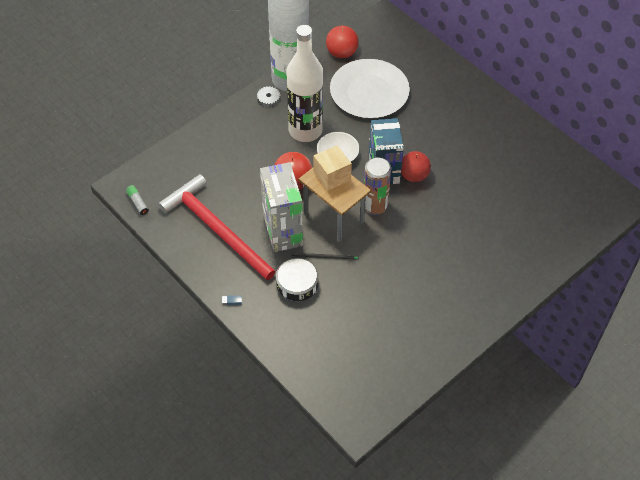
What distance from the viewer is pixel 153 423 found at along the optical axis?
2.811 meters

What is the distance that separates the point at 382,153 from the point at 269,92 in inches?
14.27

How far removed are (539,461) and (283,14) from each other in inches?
55.55

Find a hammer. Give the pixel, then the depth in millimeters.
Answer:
[214, 223], 2090 millimeters

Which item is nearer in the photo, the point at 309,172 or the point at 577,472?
the point at 309,172

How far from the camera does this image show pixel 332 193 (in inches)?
79.68

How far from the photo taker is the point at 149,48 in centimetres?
361.9

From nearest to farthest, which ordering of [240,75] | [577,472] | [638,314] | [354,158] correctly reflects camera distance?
[354,158] → [577,472] → [638,314] → [240,75]

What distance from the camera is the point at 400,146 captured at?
2082 mm

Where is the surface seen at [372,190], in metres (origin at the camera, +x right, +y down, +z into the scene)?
(0.107, -0.101, 2.061)

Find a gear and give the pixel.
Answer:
(268, 97)

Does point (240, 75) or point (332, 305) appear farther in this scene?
point (240, 75)

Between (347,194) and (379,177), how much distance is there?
7.2cm

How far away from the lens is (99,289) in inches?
120.25

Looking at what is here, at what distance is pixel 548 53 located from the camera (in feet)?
7.059

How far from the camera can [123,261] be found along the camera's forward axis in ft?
10.207

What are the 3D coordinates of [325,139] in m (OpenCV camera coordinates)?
(0.012, -0.220, 2.224)

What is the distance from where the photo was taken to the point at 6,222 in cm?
319.2

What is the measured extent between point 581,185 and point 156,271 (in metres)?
1.415
